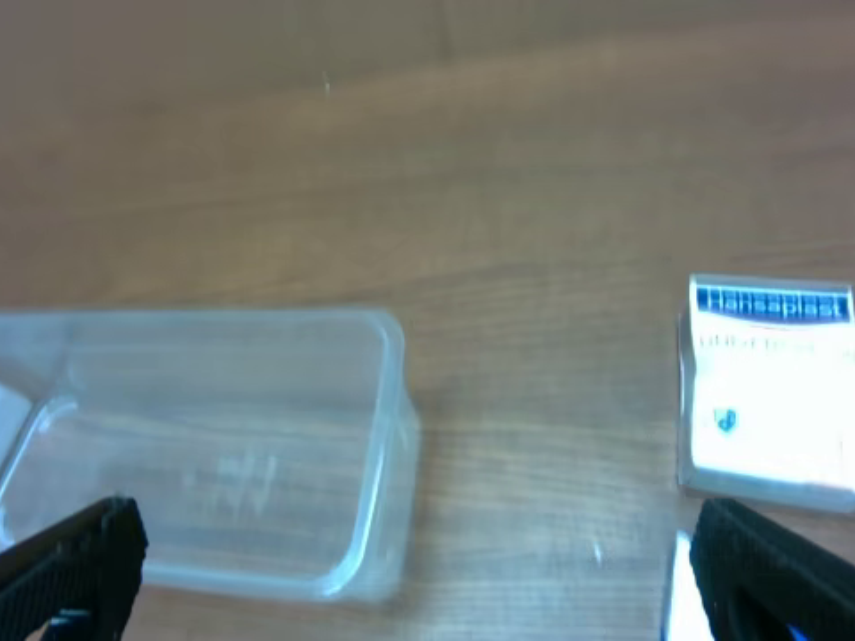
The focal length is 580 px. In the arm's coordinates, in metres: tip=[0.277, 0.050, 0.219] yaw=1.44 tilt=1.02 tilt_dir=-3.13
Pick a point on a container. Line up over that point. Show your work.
Container: at (227, 415)
Spot straight below the gripper: (511, 638)
Error right in the picture ≈ -0.180 m
Error up in the picture ≈ 0.134 m
Picture right, in the arm's axes = (cos(yaw), sin(yaw)) = (cos(1.44), sin(1.44)) = (0.130, 0.991)
Picture up, in the arm's axes = (-sin(yaw), cos(yaw)) = (-0.991, 0.130)
Move = error right * picture right + error up * picture up = -0.180 * (0.130, 0.991) + 0.134 * (-0.991, 0.130) = (-0.156, -0.161) m
Goal = tip + move = (0.277, 0.050) + (-0.156, -0.161) = (0.121, -0.111) m
Length of the move = sqrt((-0.156)^2 + (-0.161)^2) = 0.224 m
Lined up before the move (within 0.02 m)? 0.224 >= 0.02, so no
